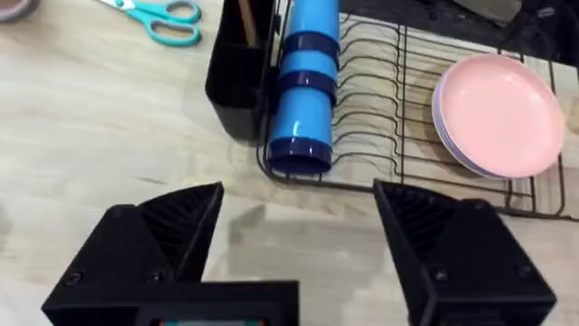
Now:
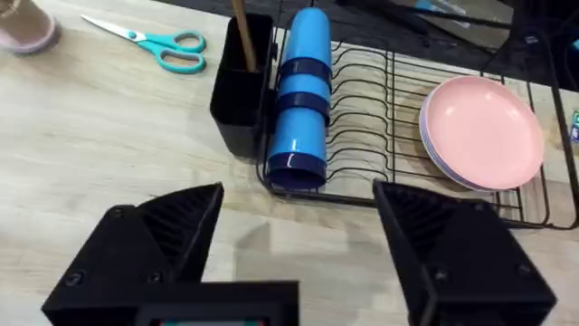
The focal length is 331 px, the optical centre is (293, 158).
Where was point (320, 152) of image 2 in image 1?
[325, 136]
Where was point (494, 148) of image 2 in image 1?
[510, 133]
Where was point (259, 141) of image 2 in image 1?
[259, 124]
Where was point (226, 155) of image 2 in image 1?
[224, 137]
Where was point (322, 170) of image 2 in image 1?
[327, 156]
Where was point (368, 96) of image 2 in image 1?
[378, 74]
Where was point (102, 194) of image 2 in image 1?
[91, 177]
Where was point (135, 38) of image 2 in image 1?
[122, 6]
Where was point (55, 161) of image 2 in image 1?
[40, 142]
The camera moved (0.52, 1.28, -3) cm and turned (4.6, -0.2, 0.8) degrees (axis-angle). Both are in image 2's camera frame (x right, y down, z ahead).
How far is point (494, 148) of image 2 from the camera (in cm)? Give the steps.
Same point in image 1: (510, 133)
Lens distortion: small
Without the rotation = (510, 133) rotated by (-4.6, 0.2, -0.8) degrees = (511, 157)
Disparity in x = 511 - 494 = 17 px
Pixels from centre = 511 - 293 = 218 px
Depth = (focal length * move right - pixels from centre * move ahead) / disparity = (331 * 0.52 - 218 * (-3)) / 17 = (172.12 - (-654)) / 17 = 826.12 / 17 = 48.6 cm
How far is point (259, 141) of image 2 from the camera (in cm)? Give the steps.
Same point in image 1: (259, 124)
Lens distortion: small
Without the rotation = (259, 124) rotated by (-4.6, 0.2, -0.8) degrees = (260, 151)
Disparity in y = 151 - 141 = 10 px
Pixels from centre = 151 - 158 = -7 px
Depth = (focal length * move down - pixels from centre * move ahead) / disparity = (331 * 1.28 - (-7) * (-3)) / 10 = (423.68 - 21) / 10 = 402.68 / 10 = 40.3 cm
